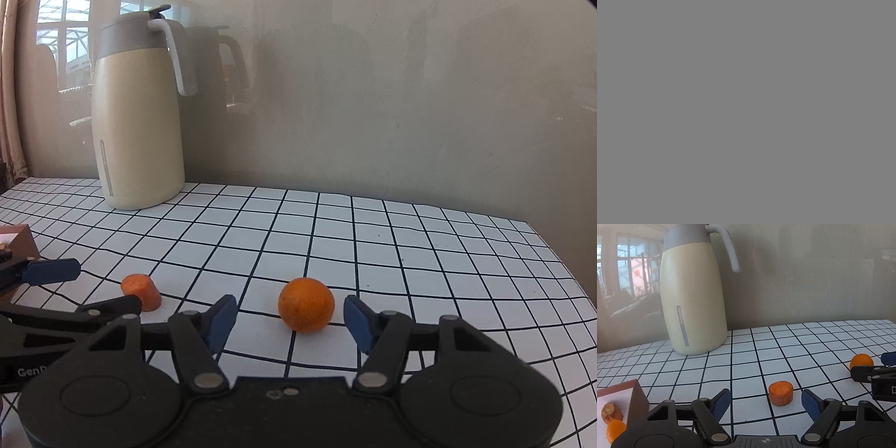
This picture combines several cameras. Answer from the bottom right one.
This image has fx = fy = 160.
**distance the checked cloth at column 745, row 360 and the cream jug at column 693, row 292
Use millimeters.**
152 mm

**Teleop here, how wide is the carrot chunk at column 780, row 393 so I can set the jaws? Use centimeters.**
2.8 cm

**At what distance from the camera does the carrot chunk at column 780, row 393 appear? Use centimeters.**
17.3 cm

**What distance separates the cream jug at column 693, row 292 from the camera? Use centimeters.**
24.0 cm

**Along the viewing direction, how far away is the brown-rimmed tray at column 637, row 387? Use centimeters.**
15.1 cm

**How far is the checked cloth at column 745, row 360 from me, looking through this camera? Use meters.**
0.275 m

